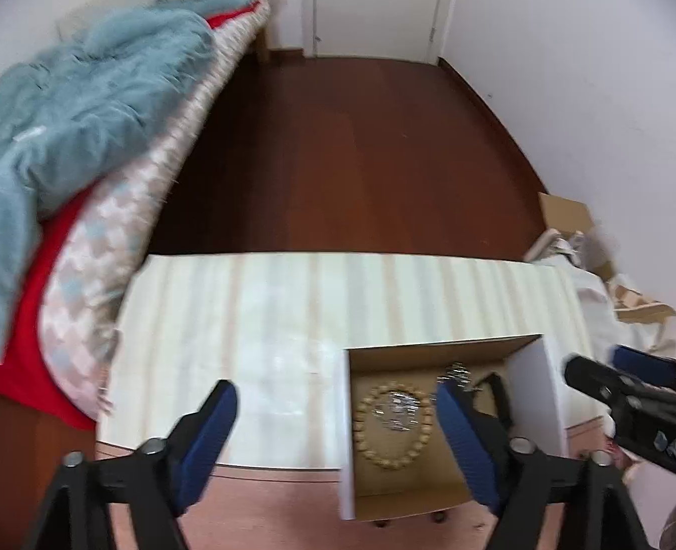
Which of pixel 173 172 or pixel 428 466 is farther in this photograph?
pixel 173 172

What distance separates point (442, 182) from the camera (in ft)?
3.551

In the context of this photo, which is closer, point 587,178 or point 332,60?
point 587,178

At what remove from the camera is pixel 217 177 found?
1.040m

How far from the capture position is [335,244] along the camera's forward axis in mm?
900

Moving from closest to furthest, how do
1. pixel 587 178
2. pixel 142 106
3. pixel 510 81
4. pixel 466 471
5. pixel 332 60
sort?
pixel 466 471 → pixel 142 106 → pixel 587 178 → pixel 510 81 → pixel 332 60

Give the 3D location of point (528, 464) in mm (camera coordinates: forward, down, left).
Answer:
(60, 50, -53)

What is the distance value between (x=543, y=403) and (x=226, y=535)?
0.304 meters

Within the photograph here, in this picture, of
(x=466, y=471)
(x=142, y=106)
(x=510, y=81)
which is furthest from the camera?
(x=510, y=81)

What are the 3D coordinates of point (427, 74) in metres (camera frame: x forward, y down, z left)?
(1.684, -1.358, -0.596)

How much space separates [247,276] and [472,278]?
25.1 centimetres

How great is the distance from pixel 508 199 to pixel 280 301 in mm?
1119

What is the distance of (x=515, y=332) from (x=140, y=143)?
2.025ft

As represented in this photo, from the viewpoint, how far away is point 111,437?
8.53 inches

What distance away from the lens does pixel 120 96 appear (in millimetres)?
373

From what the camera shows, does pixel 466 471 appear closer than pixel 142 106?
Yes

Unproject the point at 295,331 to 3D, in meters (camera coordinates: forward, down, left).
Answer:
(0.290, 0.054, 0.041)

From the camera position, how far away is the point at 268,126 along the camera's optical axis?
1.227 m

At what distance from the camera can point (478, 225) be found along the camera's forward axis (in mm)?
982

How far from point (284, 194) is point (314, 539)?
0.962 meters

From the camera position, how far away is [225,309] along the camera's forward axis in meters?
0.298

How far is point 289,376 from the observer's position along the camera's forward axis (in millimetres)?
267

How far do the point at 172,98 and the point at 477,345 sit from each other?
65.9 cm
